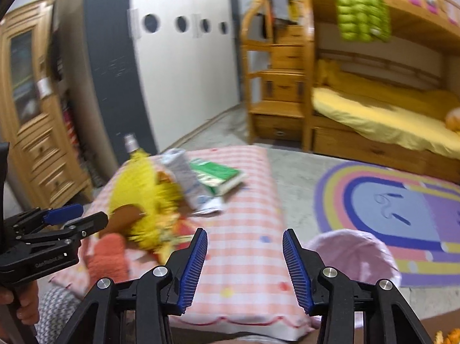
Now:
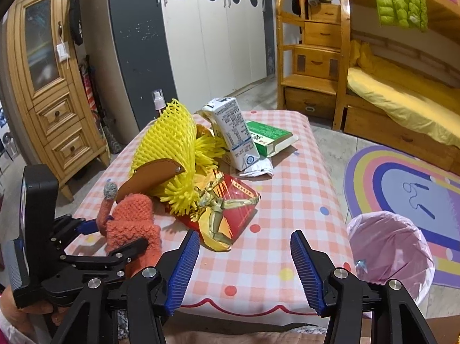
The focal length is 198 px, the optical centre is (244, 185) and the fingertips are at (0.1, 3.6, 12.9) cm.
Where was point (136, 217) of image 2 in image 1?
[111, 252]
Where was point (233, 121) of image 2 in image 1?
[184, 170]
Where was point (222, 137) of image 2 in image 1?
[177, 183]
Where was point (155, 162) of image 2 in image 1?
[124, 207]
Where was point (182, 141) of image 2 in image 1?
[144, 189]
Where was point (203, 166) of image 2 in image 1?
[164, 208]
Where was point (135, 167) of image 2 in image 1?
[110, 210]
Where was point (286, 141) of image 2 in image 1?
[235, 180]
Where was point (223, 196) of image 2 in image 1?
[178, 232]
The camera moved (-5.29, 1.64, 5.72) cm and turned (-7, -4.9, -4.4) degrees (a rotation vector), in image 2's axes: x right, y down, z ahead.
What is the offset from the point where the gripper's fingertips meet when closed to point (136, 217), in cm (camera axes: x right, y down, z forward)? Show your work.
In image 1: (111, 252)
Lens distortion: too large to triangulate
Estimated depth ≈ 20.9 cm
Right of the camera ≈ -12.9 cm
Down from the camera ≈ 3.8 cm
From the fingertips = (right, down, depth) - fingertips = (-12.9, 3.8, 20.9) - (0.1, 3.6, 12.9) = (-13.0, 0.2, 8.0) cm
Between the fingers? no
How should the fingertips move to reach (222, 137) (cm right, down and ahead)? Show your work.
In image 1: (177, 183)
Lens distortion: too large to triangulate
Estimated depth ≈ 26.5 cm
Right of the camera ≈ -3.0 cm
Down from the camera ≈ -6.7 cm
From the fingertips = (right, down, depth) - fingertips = (-3.0, -6.7, 26.5) - (0.1, 3.6, 12.9) = (-3.1, -10.3, 13.6) cm
Between the fingers? no
